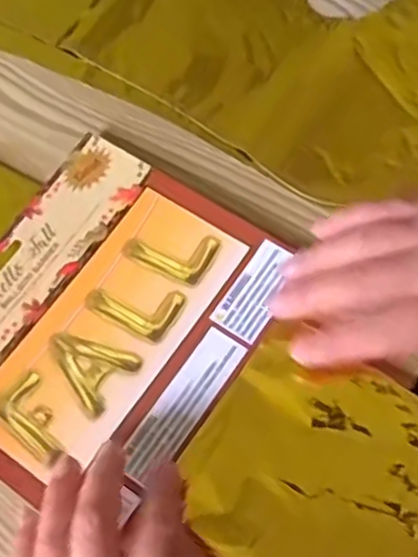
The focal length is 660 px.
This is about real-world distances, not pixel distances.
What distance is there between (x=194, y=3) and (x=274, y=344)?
10.38 inches

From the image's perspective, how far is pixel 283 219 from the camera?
0.390 meters

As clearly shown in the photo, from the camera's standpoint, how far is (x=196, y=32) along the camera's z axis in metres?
0.466

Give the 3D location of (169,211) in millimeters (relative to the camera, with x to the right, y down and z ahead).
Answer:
(-24, -39, 387)

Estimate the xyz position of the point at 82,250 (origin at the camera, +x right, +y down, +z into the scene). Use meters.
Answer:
(-0.074, -0.016, 0.381)

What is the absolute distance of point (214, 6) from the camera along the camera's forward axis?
470mm

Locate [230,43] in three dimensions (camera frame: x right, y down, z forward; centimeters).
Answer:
(1.5, -16.2, 46.1)

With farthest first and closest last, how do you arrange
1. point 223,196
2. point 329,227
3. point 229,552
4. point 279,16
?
1. point 279,16
2. point 223,196
3. point 329,227
4. point 229,552

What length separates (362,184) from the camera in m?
0.417

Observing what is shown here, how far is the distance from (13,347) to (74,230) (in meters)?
0.078

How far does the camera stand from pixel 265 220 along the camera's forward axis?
390 mm

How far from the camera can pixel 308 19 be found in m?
0.463

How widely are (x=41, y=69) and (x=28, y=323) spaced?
18.4 cm

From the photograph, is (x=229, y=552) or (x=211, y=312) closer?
(x=229, y=552)

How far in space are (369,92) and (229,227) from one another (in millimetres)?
138

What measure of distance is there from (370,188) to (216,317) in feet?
0.439

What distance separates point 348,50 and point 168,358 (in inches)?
9.67

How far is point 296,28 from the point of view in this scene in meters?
0.459

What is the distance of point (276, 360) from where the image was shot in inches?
13.62

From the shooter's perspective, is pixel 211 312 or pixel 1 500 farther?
pixel 211 312

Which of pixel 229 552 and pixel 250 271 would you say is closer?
pixel 229 552

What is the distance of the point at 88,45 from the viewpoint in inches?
18.22

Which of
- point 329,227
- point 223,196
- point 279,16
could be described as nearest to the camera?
point 329,227
